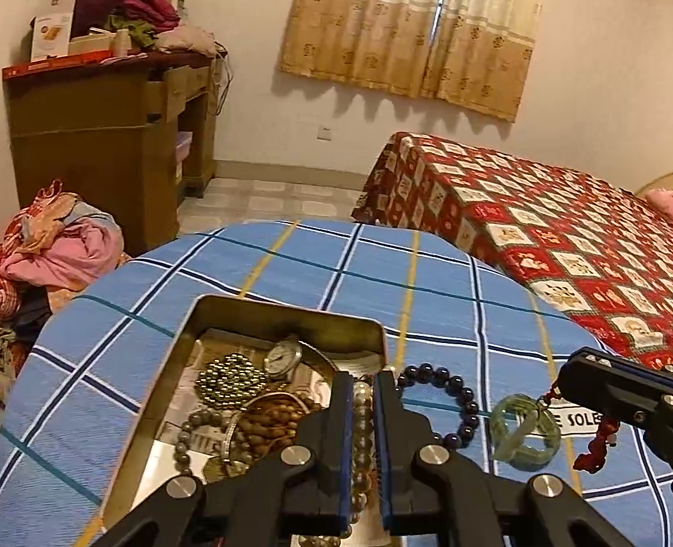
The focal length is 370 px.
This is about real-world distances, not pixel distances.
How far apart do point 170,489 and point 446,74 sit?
2.245 metres

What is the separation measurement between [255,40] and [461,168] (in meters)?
1.526

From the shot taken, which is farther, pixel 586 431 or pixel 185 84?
pixel 185 84

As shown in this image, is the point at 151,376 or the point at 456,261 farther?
the point at 456,261

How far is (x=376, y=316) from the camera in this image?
1.164ft

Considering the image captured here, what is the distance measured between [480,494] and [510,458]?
219 millimetres

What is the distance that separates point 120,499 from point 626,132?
3109 mm

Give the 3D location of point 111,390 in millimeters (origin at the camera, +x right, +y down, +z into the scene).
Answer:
(-165, 83, 223)

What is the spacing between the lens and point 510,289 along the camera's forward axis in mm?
426

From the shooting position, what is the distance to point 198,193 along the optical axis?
76.04 inches

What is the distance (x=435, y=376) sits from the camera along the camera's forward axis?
296 mm

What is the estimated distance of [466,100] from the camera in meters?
1.985

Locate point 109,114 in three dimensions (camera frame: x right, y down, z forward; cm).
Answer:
(-69.0, -48.4, 89.2)

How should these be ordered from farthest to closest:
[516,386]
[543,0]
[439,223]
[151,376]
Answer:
[543,0]
[439,223]
[516,386]
[151,376]

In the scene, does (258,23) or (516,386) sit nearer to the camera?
(516,386)

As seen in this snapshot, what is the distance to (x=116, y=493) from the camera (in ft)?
0.460

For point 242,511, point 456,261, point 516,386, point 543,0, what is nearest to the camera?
point 242,511

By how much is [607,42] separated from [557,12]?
0.483 metres

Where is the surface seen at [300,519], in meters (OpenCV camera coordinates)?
(-0.008, 0.051, 0.065)

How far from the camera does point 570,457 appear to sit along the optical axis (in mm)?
231

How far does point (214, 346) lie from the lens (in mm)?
287

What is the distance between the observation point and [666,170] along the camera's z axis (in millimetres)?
1635

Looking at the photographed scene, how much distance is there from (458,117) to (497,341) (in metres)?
2.163
